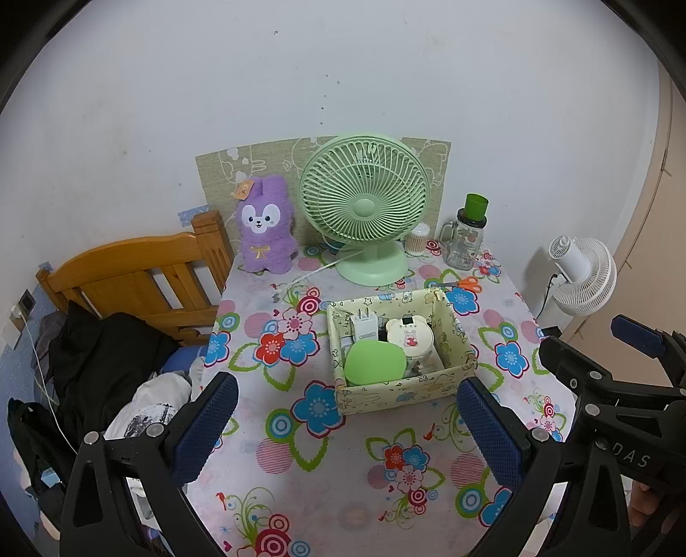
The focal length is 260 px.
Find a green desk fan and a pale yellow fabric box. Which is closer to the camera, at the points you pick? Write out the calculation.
Green desk fan: pixel (363, 192), depth ≈ 37.3 cm
Pale yellow fabric box: pixel (429, 302), depth ≈ 43.7 cm
Depths: 37.3 < 43.7
Closer to the camera: green desk fan
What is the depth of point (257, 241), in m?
0.547
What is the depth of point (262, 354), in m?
0.459
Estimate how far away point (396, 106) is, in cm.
44.5
